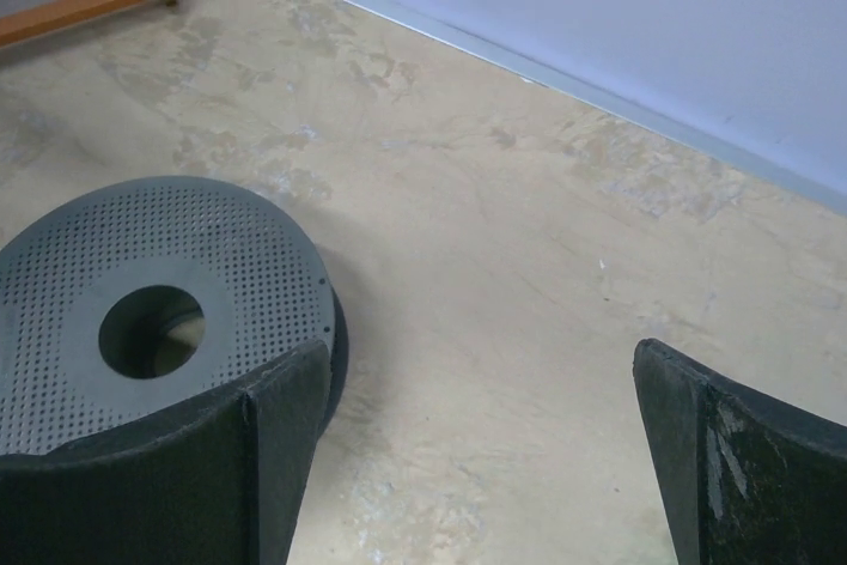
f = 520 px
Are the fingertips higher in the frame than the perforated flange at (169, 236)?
No.

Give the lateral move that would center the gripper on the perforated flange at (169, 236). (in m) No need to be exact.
Just about 0.19 meters left.

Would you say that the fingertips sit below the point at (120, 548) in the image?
No.

